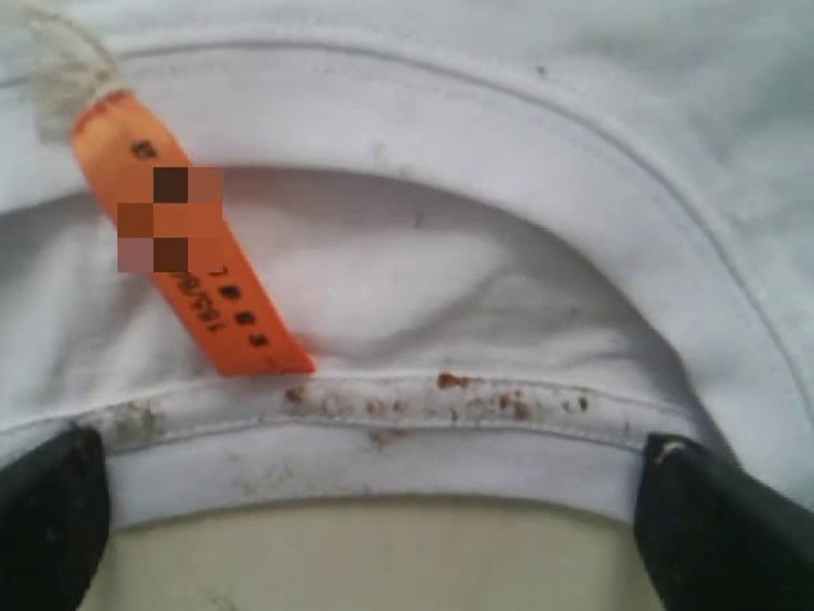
Prompt: In this wrist-cam shot, is the orange tag at (185, 242) right of the fingers?
Response: No.

Prompt: In this wrist-cam shot, should you move up or down to point straight at the orange tag at (185, 242)?
Response: Per the wrist feed, pointing the jaws at the orange tag at (185, 242) needs a move up.

Prompt: How big a vertical shift, in the tool frame, aims the gripper at the collar at (386, 443)?
Response: In tool coordinates, the vertical delta from the gripper's pointing axis to the collar at (386, 443) is 6 mm up.

